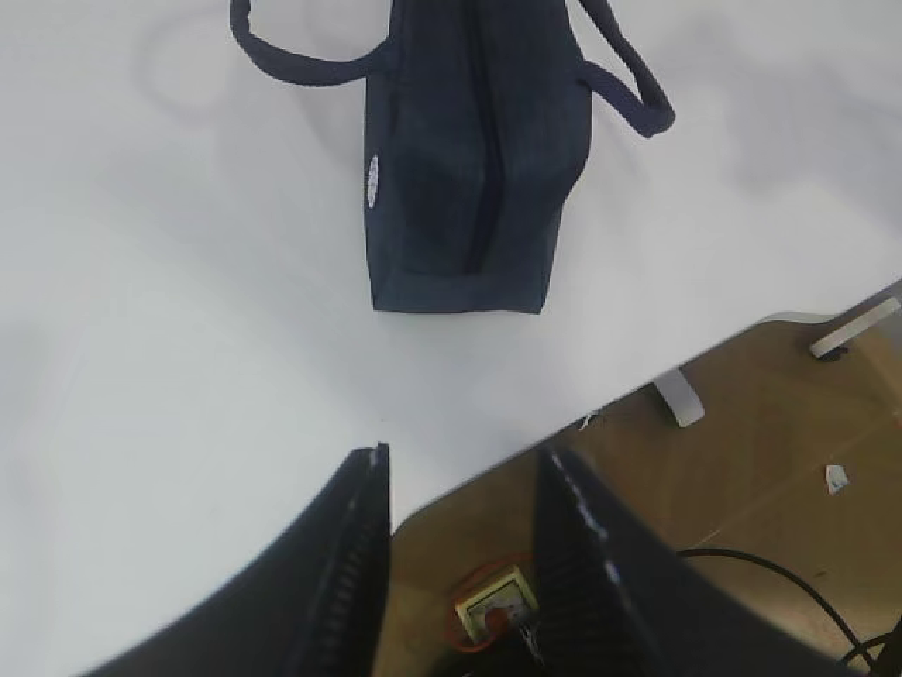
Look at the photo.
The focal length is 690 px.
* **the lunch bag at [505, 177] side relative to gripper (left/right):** right
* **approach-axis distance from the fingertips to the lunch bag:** 25.6 centimetres
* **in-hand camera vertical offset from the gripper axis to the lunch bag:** 1.5 centimetres up
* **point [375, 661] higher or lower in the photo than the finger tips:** lower
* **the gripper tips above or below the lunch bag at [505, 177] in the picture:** below
